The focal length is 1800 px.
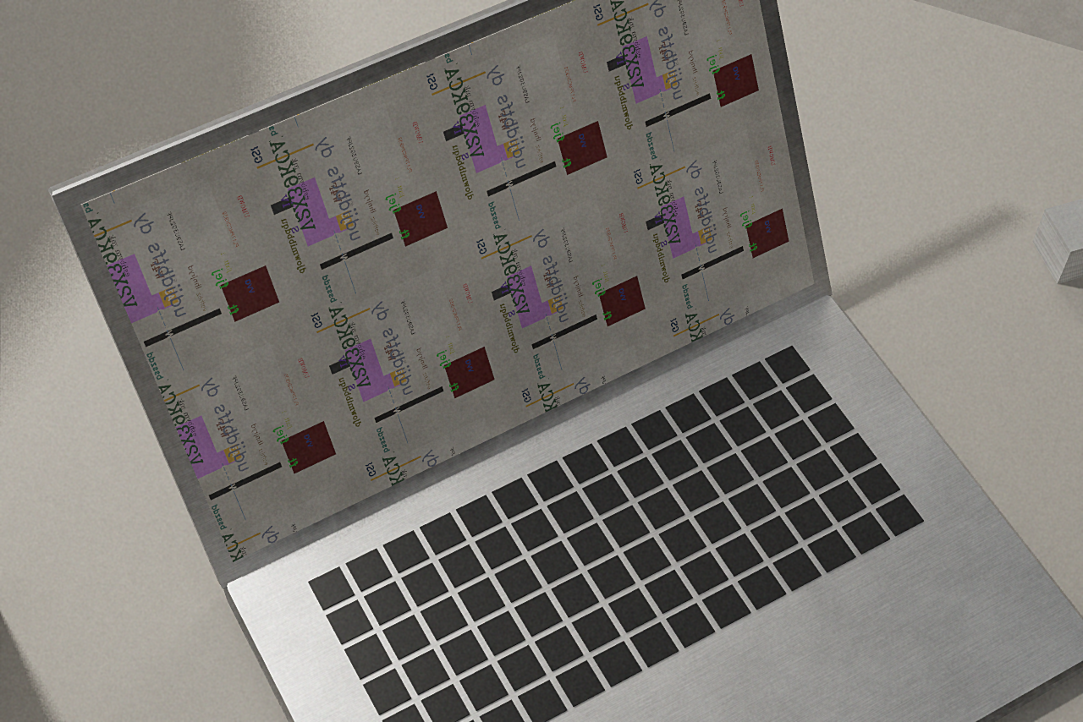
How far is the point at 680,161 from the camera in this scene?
2.739 feet

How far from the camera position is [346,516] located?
0.832m

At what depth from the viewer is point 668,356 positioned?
87.6cm

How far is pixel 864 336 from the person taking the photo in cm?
89.2

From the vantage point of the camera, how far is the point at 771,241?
87.5 centimetres

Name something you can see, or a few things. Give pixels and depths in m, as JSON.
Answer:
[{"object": "laptop", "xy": [552, 393], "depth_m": 0.855}]

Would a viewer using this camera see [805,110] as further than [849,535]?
Yes

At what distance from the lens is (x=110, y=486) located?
86.0 centimetres

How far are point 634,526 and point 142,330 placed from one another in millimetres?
242

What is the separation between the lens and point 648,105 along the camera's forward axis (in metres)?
0.816

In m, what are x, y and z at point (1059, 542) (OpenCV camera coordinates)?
(0.243, 0.085, 0.842)

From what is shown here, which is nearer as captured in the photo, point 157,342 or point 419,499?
point 157,342

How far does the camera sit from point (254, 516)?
2.660 feet

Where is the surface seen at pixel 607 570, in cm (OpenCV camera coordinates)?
(3.0, 9.6, 82.1)

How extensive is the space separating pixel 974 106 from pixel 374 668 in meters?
0.456

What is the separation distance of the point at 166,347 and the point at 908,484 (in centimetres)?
34.8

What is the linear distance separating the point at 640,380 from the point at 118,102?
0.338m

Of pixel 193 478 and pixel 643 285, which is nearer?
pixel 193 478
